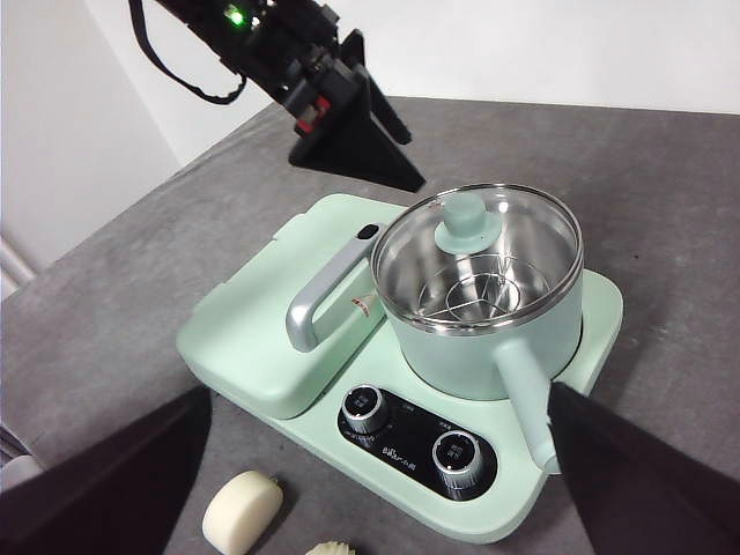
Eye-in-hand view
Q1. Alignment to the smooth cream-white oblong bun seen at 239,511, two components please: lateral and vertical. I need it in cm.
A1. 10.8cm left, 24.5cm down

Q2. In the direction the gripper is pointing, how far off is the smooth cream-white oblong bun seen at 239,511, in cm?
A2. 20.8cm

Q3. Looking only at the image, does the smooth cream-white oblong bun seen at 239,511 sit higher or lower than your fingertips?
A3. lower

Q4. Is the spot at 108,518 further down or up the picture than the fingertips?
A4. down

